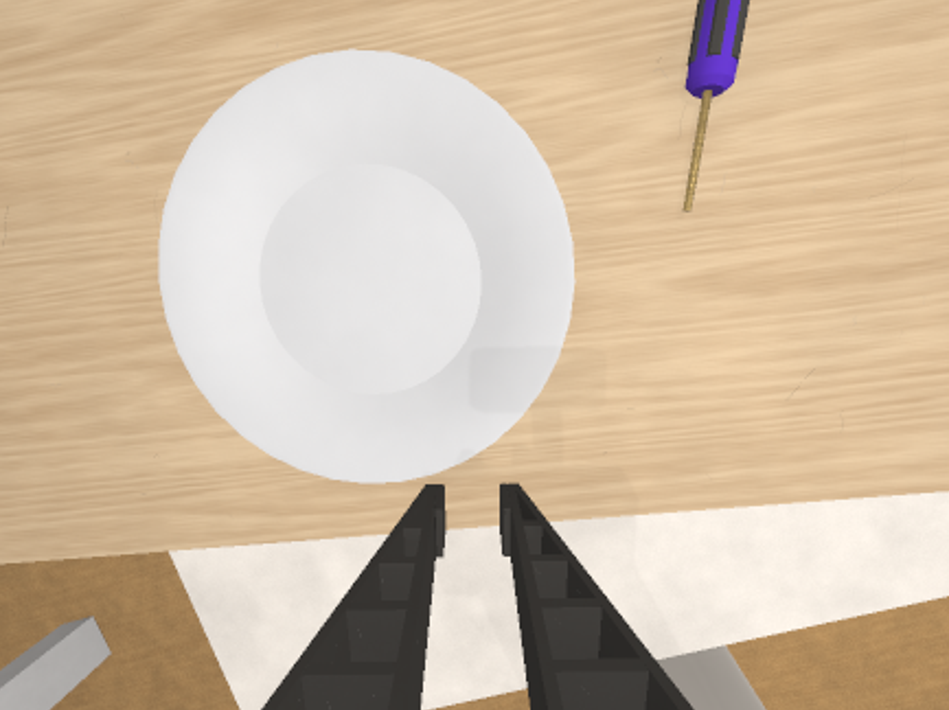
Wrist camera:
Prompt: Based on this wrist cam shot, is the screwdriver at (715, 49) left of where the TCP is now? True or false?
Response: False

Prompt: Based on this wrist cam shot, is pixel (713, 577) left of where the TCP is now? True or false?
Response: False

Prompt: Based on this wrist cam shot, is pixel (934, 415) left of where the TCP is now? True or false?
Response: False

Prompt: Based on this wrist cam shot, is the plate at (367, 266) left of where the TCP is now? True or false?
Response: True

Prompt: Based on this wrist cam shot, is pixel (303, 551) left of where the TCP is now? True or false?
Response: True

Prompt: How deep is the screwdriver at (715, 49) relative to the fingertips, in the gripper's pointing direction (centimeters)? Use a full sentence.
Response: The forward offset of the screwdriver at (715, 49) from the gripper's fingertips along the gripper's axis is 7.8 centimeters.

